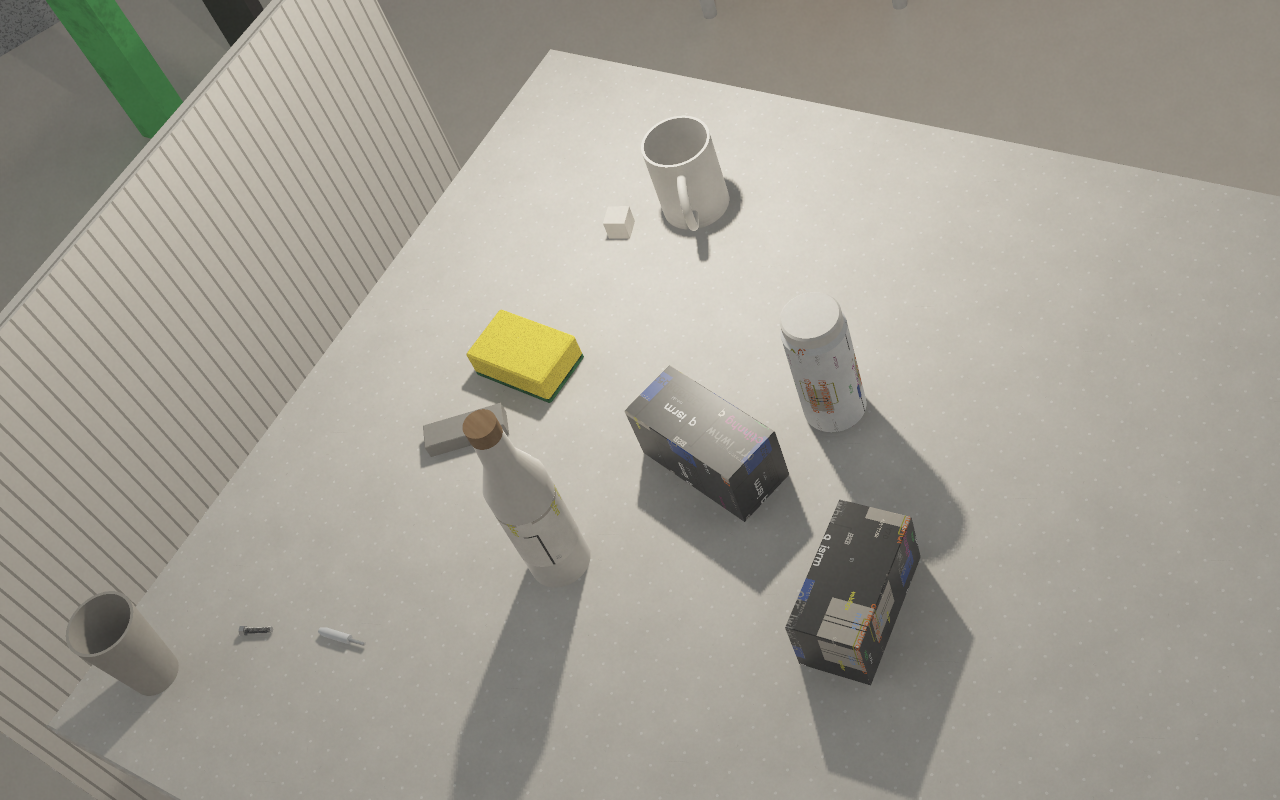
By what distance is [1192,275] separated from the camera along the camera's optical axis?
4.851ft

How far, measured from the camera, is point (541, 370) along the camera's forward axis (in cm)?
157.1

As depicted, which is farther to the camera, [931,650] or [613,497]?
[613,497]

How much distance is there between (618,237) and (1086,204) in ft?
1.622

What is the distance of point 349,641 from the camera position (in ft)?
4.848

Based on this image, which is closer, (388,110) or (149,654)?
(149,654)

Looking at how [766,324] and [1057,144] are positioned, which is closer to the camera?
[766,324]

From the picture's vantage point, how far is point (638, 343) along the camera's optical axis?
63.27 inches

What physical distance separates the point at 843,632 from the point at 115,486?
1021 mm

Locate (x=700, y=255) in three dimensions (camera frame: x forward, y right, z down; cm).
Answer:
(165.6, 6.5, -15.5)

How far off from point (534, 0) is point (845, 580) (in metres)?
2.237

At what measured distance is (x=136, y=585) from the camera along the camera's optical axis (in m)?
1.969

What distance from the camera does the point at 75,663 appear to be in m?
1.917

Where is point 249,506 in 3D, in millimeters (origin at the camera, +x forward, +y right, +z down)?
(1615, -408, 111)

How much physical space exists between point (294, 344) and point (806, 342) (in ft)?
3.133

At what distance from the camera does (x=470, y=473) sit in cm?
156.5

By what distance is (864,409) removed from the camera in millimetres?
1475
